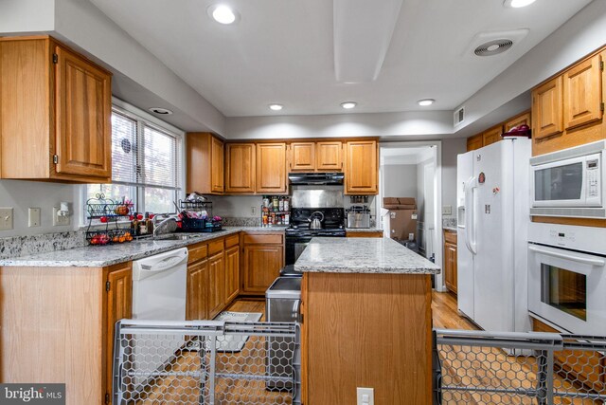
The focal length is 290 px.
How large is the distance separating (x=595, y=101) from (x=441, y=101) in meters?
1.75

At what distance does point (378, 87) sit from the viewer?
2.96 metres

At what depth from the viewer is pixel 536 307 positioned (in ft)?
7.07

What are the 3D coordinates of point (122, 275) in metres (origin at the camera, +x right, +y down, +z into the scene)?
(-1.03, 0.42, 1.64)

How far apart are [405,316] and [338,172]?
2788 millimetres

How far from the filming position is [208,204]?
4.13 meters

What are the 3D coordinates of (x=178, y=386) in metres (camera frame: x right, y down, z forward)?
(-0.79, 1.16, 1.81)

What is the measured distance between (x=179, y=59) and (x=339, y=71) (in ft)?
4.36

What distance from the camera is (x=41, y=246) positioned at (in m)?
1.76

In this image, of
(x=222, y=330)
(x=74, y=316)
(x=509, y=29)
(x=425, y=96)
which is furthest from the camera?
(x=425, y=96)

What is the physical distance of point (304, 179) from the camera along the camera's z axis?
3938mm

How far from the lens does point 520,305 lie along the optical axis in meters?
2.26

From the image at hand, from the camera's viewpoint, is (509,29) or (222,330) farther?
(509,29)

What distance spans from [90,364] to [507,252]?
2895mm

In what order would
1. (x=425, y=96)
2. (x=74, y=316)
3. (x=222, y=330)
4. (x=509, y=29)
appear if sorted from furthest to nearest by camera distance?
(x=425, y=96) → (x=509, y=29) → (x=74, y=316) → (x=222, y=330)

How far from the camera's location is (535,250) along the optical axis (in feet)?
7.09

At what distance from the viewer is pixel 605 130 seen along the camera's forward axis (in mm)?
1646

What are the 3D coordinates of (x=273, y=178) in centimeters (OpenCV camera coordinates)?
(-41, -33, 398)

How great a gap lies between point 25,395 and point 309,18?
2.69 meters

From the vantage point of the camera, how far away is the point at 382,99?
3.27 meters

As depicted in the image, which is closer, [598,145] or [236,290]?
[598,145]

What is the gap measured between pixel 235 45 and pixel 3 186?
1.70 meters

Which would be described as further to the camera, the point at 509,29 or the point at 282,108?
the point at 282,108
